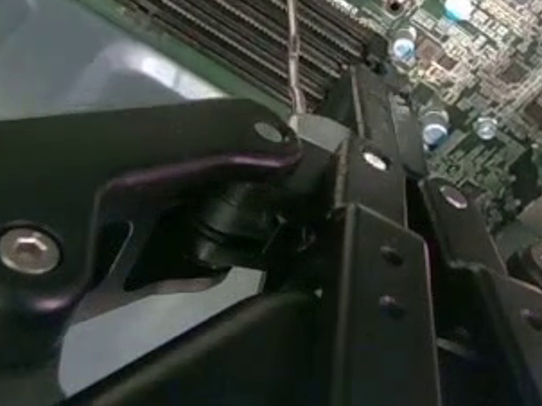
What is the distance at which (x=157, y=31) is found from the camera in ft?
0.745

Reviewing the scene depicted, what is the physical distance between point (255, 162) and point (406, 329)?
1.39 inches

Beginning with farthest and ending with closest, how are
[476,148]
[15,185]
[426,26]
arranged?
[476,148]
[426,26]
[15,185]

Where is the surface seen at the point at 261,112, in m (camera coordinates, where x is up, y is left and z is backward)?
(0.015, 0.001, -0.113)

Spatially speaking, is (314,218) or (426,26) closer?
(314,218)

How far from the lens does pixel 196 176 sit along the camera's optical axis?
9.7 centimetres

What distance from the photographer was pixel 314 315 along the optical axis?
86 millimetres

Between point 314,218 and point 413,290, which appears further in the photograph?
point 314,218

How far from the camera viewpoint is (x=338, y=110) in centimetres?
14.7

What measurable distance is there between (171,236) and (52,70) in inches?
5.13

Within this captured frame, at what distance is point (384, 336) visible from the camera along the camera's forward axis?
3.04 inches

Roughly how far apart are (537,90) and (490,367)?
6.11 inches

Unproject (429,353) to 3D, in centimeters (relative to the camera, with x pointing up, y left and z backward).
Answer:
(-1.6, -1.7, -7.8)

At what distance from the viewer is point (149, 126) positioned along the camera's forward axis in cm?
9.8

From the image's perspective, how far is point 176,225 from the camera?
0.108 m

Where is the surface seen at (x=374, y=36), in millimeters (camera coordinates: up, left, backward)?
(51, -32, -214)

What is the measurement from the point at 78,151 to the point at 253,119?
3.2cm

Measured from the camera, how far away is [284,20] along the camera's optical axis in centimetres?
21.6

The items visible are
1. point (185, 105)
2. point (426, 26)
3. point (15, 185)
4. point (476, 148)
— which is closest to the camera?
point (15, 185)

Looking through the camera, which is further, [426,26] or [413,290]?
[426,26]

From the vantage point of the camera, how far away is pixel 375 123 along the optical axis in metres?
0.135

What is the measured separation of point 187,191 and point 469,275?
41 mm

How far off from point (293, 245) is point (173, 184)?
25 millimetres
